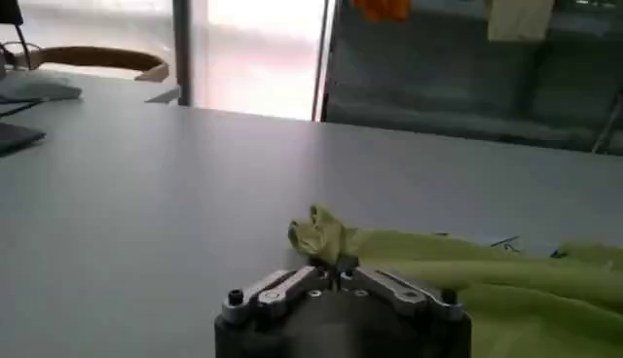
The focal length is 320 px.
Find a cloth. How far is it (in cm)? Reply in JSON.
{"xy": [520, 17], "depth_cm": 101.7}
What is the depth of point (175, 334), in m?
0.16
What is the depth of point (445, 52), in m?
1.40
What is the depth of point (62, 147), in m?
0.36
